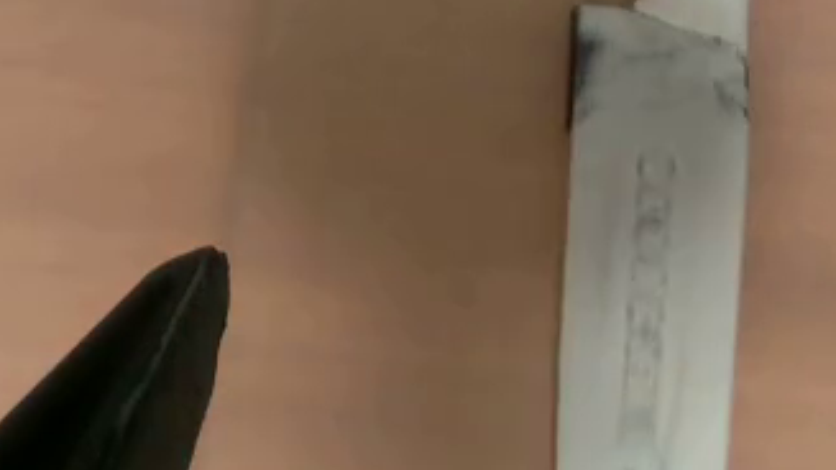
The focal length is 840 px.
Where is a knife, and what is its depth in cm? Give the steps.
Pixel: (655, 343)
Edge pixels: (565, 251), (739, 261)
Size in pixels = sqrt((739 - 565)^2 + (261 - 251)^2) = 174 px
Physical size ≈ 4.7 cm
Distance from the camera = focal length * physical size / size in pixels = 840 * 4.7 / 174 = 22.7 cm
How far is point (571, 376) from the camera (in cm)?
22.7
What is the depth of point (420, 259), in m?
0.235
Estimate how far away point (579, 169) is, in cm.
23.2
